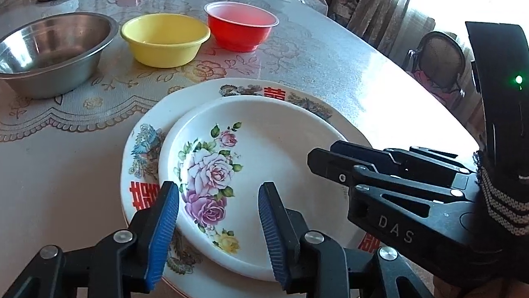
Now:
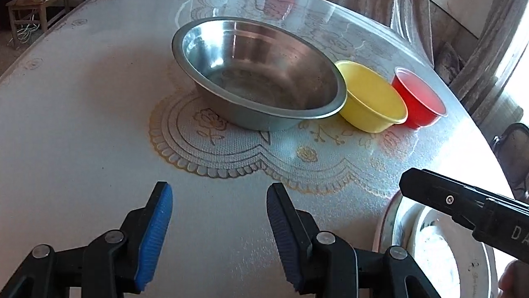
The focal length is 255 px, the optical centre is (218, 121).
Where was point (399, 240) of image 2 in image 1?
[149, 144]
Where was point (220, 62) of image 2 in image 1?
[29, 60]
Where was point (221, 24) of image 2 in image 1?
[21, 32]
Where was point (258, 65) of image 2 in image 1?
[56, 50]
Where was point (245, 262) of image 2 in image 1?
[26, 194]
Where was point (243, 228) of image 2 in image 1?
[27, 169]
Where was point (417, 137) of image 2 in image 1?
[248, 57]
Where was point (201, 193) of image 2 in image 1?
[4, 153]
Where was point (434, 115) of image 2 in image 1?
[258, 29]
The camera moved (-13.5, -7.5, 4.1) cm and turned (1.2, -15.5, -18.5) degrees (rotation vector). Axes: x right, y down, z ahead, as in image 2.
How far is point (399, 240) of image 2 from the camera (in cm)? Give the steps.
In image 1: (149, 144)
Lens distortion: too large to triangulate
Estimated depth ≈ 13.3 cm
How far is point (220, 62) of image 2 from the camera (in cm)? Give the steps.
In image 1: (29, 60)
Lens distortion: too large to triangulate
Estimated depth ≈ 26.8 cm
